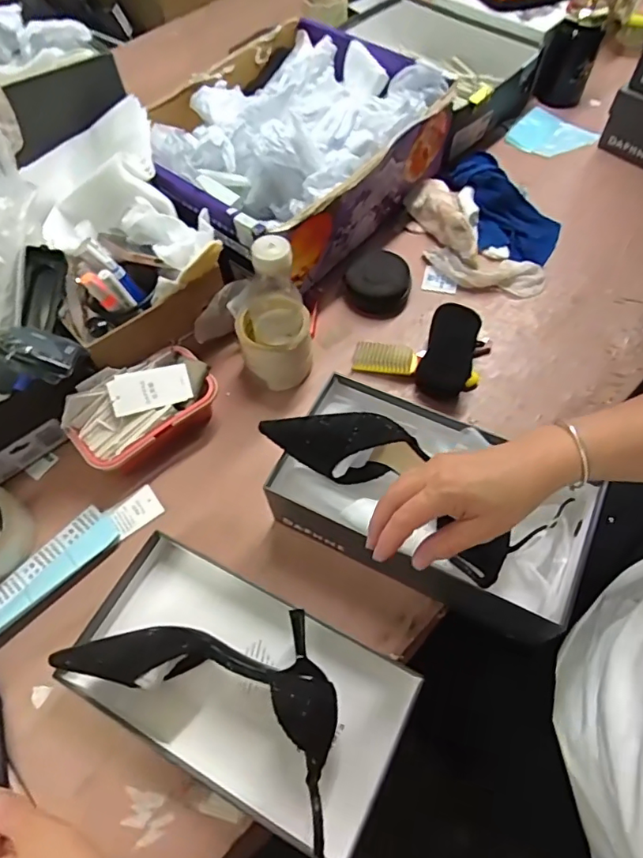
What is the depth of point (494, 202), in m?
0.781
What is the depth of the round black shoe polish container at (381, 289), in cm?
74.1
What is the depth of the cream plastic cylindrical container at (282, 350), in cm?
66.7
